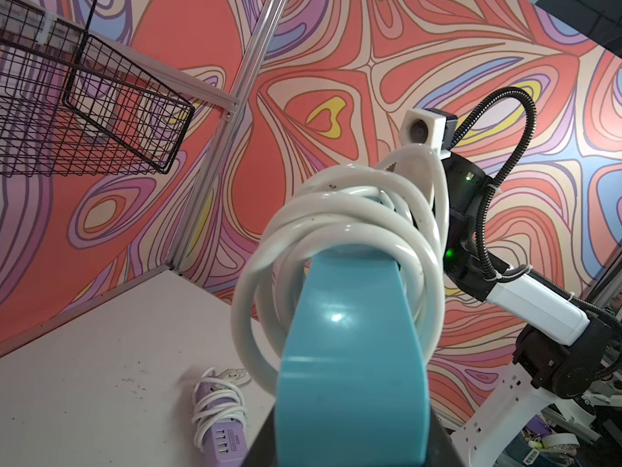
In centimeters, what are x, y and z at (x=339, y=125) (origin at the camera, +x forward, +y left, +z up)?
(73.1, -7.4, 25.3)

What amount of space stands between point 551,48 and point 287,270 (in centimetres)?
82.7

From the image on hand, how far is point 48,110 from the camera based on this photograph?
432mm

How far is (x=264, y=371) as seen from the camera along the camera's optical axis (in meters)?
0.102

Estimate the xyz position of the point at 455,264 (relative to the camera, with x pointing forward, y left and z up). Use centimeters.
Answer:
(35.0, -18.0, -3.6)

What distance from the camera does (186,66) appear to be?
59.3cm

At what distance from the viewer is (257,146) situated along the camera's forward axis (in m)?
0.795

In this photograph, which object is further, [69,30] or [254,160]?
[254,160]

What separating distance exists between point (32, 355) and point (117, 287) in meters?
0.208

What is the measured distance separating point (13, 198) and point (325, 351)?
56.5 centimetres

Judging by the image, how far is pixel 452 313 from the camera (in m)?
0.762

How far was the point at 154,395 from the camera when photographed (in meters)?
0.540

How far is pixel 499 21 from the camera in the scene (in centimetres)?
60.0

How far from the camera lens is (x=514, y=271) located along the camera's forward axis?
0.371 metres

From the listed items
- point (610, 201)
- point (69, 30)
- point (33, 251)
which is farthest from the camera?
point (610, 201)

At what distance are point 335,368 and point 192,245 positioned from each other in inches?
35.54

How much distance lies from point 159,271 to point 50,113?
466 mm

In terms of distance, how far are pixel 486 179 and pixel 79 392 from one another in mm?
648

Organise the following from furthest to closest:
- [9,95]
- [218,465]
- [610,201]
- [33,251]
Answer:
1. [610,201]
2. [33,251]
3. [9,95]
4. [218,465]

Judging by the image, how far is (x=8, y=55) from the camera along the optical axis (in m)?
0.372

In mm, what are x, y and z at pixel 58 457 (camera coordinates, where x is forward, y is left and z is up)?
(425, 317, -267)

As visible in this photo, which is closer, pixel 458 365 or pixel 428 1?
pixel 428 1

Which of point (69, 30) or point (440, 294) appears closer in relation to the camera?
point (440, 294)
